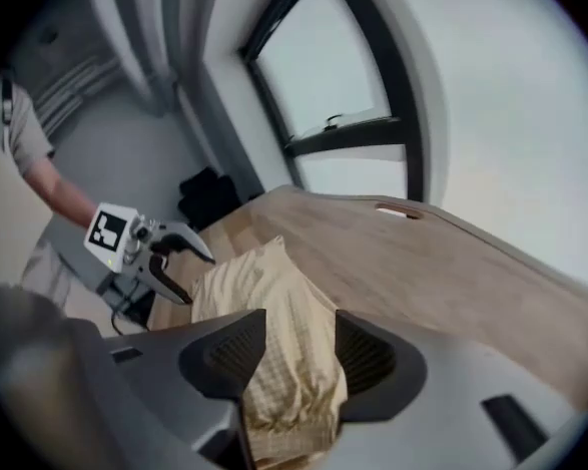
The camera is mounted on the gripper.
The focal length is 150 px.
1. I'm trying to figure out how much farther back the spot at pixel 428,157 is than the spot at pixel 316,273. Any idea?
0.118 metres
2. What's nearer the camera in this picture, the spot at pixel 299,258 or the spot at pixel 389,255?
The spot at pixel 389,255
3. Check whether the distance from the camera to the spot at pixel 200,264 exceeds 1 metre. Return a boolean.
False
4. Say which is nearer to the lens: the spot at pixel 306,260 or the spot at pixel 186,280.
The spot at pixel 306,260
5. Give the 3D distance separating the spot at pixel 186,280 and the spot at pixel 428,157.
0.884 metres
